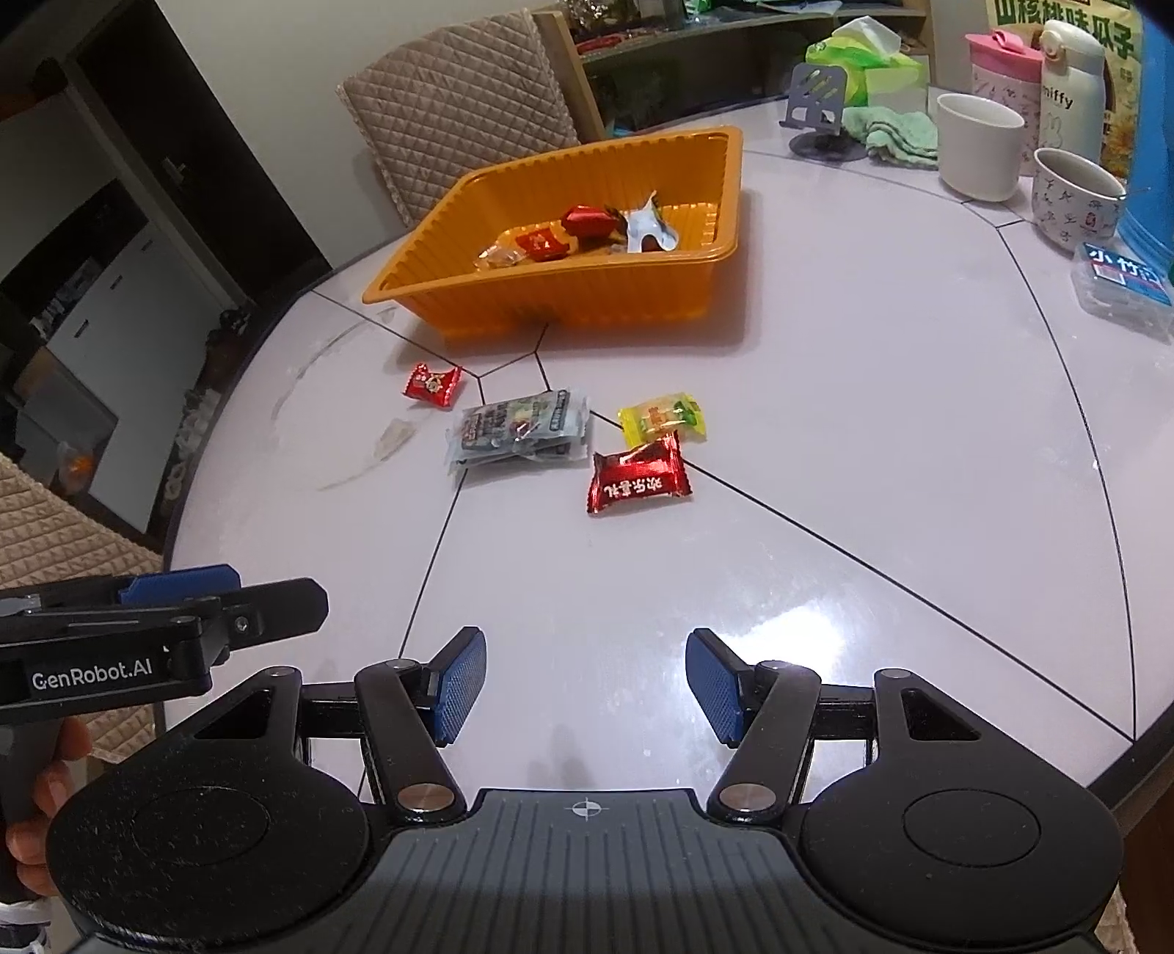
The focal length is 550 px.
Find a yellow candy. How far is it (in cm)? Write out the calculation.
Pixel: (663, 418)
Endpoints: (621, 425), (703, 414)
Size in the image = √((703 − 621)² + (425 − 414)²) = 83 px
Real size ≈ 4.6 cm
Depth = focal length × real size / size in the image = 550 × 4.6 / 83 = 30.5 cm
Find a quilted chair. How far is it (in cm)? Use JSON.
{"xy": [453, 104], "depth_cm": 90.6}
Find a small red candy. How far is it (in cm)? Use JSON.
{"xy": [432, 383], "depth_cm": 37.3}
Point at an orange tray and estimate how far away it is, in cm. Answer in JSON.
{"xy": [453, 294], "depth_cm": 36.8}
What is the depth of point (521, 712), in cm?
24.8
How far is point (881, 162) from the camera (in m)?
0.405
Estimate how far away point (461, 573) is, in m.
0.300
